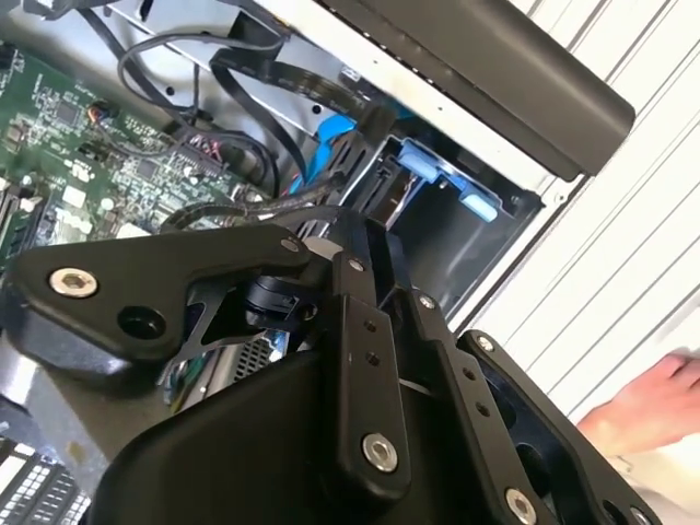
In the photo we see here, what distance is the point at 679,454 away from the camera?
629 millimetres

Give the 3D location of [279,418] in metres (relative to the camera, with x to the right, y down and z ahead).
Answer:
(-0.011, 0.026, 0.072)

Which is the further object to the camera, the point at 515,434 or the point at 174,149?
the point at 174,149

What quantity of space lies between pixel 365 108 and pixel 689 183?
33.6 centimetres

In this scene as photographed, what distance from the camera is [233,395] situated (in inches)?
2.83

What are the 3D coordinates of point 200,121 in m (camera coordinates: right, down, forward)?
(-0.100, -0.094, 0.292)

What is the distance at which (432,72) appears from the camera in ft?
0.491

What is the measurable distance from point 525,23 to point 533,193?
2.42 inches

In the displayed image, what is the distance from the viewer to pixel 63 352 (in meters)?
0.064

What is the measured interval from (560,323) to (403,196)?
0.920 feet

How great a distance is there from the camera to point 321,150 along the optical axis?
0.220m

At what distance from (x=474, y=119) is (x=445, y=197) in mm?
115

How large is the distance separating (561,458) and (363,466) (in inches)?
2.08

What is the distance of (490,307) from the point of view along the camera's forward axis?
1.270 ft

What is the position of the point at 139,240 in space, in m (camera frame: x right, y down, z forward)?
(-0.042, -0.004, 0.086)

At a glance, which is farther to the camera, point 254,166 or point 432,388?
point 254,166

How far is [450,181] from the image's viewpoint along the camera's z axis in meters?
0.203

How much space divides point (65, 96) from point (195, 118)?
86 millimetres

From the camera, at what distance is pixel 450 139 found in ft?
0.573

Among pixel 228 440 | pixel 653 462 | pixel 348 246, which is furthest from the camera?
pixel 653 462

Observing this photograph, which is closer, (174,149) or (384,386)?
(384,386)

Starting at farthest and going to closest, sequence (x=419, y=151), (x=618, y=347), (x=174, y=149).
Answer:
(x=618, y=347)
(x=174, y=149)
(x=419, y=151)

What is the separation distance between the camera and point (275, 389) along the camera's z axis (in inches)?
3.02
